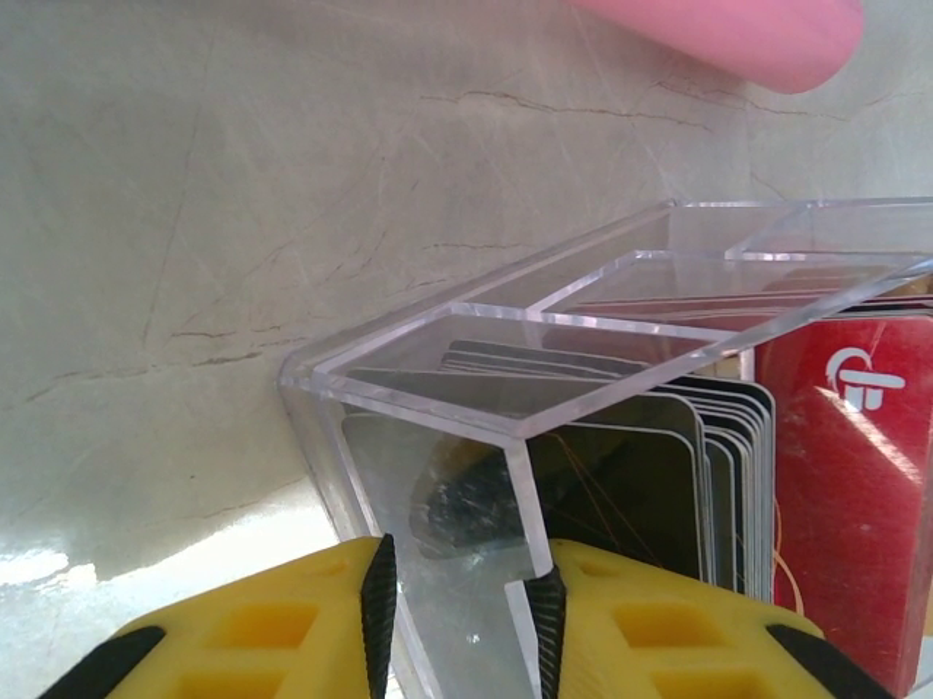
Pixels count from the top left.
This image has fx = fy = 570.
the pink toy microphone lateral position vs fingertips: right 6.1 cm
the red card located at (x=850, y=379) lateral position vs fingertips: right 5.5 cm
gripper advance to level with the pink toy microphone: 5.4 cm
Fingers up or down in cam image for the pink toy microphone: up
Wrist-cam up/down from the tool axis toward the red card located at (x=850, y=379): up
